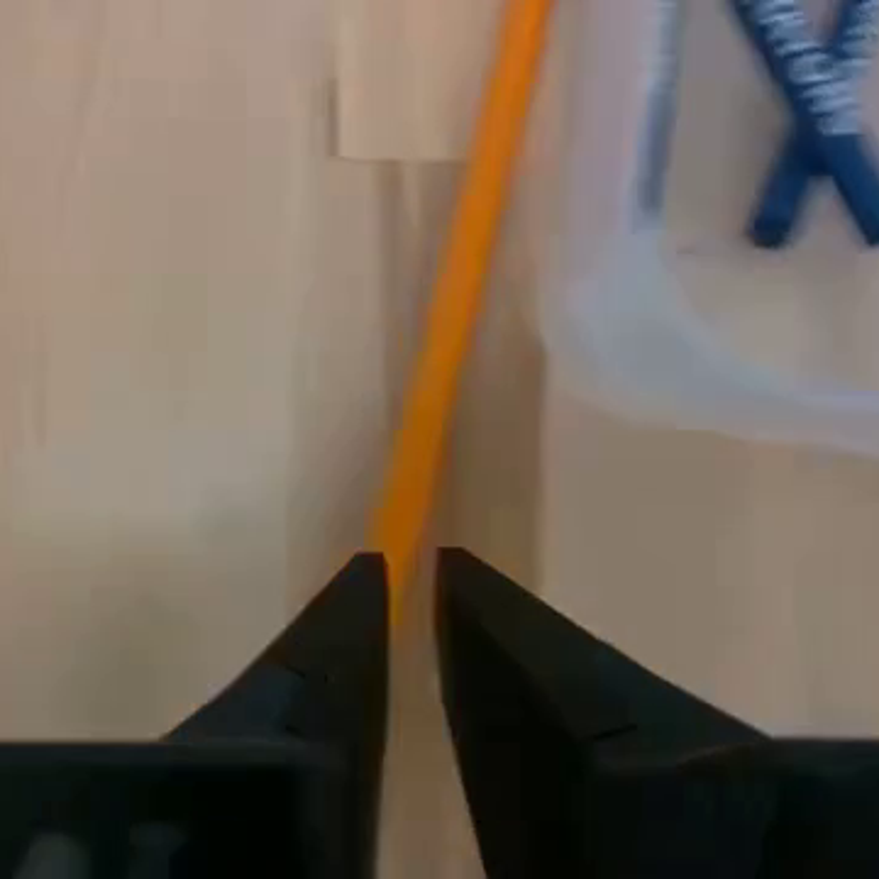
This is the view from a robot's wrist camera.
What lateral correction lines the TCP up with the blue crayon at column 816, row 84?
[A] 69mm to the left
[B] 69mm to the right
B
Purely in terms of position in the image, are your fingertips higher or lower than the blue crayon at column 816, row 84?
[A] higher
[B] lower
B
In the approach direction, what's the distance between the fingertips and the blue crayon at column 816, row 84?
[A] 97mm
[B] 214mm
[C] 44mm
C
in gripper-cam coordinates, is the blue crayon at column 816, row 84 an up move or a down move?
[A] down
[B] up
B
